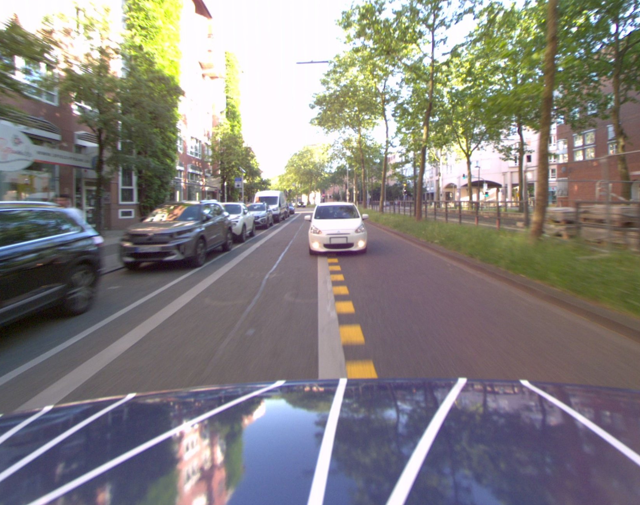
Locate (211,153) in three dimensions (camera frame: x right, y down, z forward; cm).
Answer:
(-1190, -1107, 3884)

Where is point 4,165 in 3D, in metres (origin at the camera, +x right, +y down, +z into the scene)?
(-10.49, -2.99, 12.25)

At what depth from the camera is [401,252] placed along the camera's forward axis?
10.6m

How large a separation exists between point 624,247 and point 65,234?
9.98 metres

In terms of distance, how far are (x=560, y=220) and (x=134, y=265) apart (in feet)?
33.8

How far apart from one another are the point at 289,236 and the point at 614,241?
1241 cm

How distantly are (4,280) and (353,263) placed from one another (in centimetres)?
666

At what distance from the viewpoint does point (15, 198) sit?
49.1 ft

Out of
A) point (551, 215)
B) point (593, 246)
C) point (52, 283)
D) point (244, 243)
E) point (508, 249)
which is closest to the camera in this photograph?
point (52, 283)

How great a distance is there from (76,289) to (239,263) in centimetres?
469

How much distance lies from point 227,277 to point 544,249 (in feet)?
22.9

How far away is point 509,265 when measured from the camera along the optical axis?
6818mm

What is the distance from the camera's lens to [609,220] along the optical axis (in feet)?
19.9

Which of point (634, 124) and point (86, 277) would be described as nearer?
point (86, 277)

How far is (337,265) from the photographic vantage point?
900cm

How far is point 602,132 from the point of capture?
34.5 m

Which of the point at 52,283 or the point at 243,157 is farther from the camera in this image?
the point at 243,157

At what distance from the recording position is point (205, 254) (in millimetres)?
9379

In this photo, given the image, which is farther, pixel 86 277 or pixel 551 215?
pixel 551 215

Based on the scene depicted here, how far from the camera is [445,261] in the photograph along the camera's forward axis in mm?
8784

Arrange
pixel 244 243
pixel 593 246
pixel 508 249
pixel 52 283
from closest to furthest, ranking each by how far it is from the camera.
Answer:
pixel 52 283 → pixel 593 246 → pixel 508 249 → pixel 244 243

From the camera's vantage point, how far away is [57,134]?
16304 mm

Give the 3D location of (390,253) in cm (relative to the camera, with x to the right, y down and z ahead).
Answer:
(216, -1, 1056)
